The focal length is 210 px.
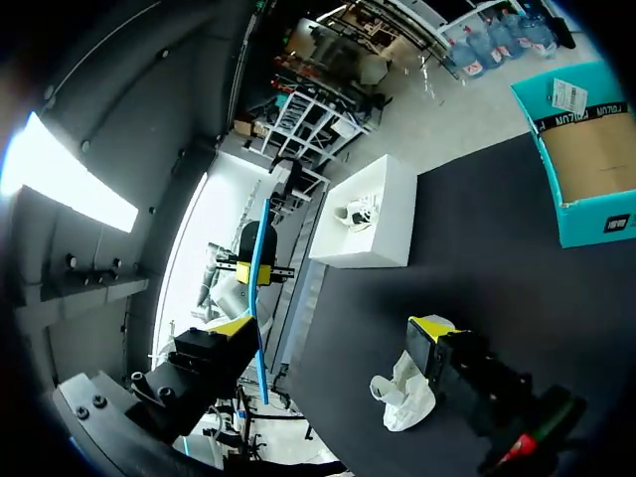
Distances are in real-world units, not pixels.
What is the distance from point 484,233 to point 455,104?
199.5 centimetres

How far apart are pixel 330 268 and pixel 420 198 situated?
50.9cm

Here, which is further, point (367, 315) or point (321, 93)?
point (321, 93)

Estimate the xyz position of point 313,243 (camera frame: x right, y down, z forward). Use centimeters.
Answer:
(-7.6, -0.2, 82.5)

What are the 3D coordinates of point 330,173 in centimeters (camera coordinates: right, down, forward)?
(-4.8, -140.9, 397.1)

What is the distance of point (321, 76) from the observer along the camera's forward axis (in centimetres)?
254.7

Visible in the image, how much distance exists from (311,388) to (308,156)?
490.2 cm

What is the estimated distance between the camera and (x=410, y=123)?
2106mm

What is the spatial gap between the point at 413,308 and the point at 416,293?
0.04 meters

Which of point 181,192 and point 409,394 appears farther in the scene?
point 181,192

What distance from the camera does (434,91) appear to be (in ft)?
5.98

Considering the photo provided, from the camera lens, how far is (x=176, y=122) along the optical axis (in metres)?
2.57

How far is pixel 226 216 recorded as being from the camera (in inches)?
169.45

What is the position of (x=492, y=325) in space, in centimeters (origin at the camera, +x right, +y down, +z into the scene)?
(30.6, 15.5, 29.1)

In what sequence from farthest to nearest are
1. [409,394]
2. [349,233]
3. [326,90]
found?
[326,90] → [349,233] → [409,394]

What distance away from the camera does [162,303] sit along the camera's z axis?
3.35 m

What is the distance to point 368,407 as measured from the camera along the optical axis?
449 mm

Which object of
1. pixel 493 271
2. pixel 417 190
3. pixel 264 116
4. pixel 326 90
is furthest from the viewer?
pixel 264 116

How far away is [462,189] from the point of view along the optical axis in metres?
0.46

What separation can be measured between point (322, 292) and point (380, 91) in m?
4.20

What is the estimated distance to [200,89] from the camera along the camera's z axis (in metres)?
2.46

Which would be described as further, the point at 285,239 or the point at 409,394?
the point at 285,239

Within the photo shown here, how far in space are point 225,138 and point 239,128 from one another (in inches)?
24.88
